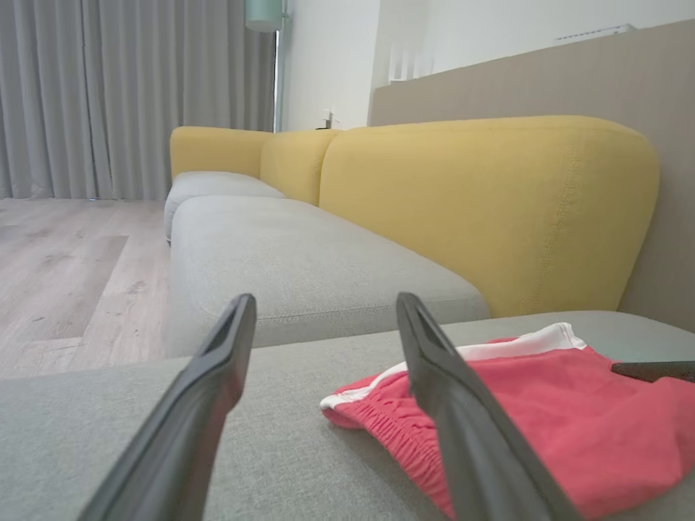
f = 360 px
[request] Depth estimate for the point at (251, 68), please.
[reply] Roughly 126.4in
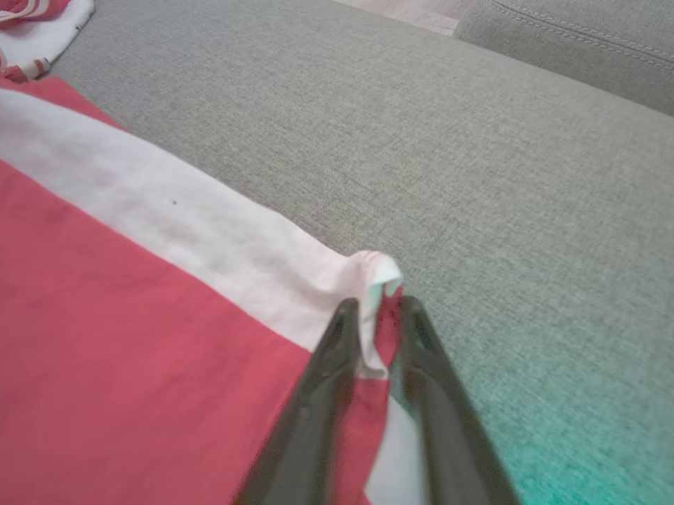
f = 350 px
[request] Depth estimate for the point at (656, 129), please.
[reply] Roughly 5.5in
